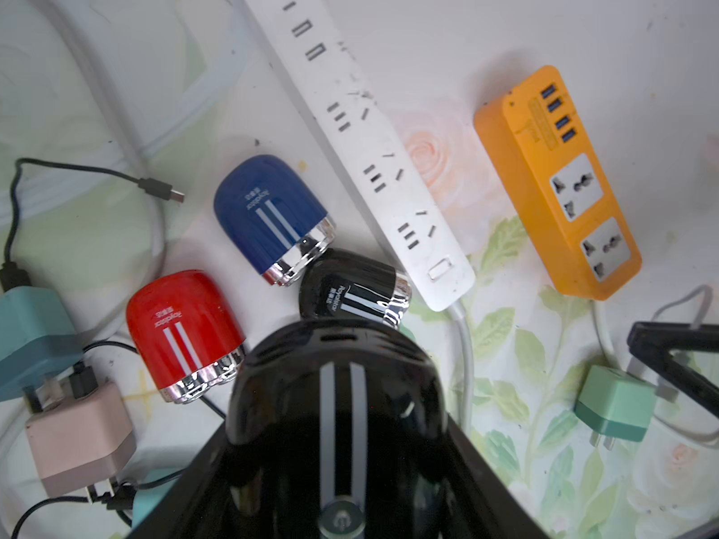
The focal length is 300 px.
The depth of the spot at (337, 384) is 7.1 cm.
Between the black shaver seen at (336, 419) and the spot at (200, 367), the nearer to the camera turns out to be the black shaver seen at (336, 419).
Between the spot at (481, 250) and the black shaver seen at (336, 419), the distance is 20.5 cm.
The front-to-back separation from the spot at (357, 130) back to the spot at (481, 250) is 5.7 cm.
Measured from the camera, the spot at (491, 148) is 23.0 cm away.
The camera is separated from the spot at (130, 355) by 18.9 cm.
